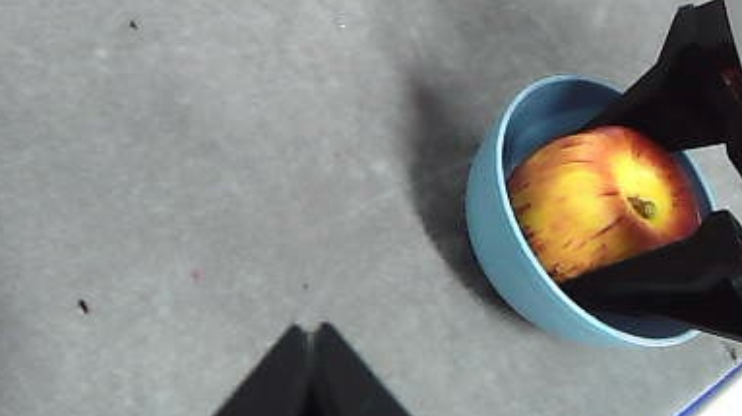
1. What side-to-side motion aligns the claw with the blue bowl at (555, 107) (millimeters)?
right by 108mm
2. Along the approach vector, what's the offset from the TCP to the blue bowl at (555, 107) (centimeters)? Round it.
27cm
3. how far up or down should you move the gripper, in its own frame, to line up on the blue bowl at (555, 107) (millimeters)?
down by 56mm
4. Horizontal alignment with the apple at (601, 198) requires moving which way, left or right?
right
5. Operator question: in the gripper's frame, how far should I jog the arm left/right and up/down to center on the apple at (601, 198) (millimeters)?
right by 112mm / down by 73mm
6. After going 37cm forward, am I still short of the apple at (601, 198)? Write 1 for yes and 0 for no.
0
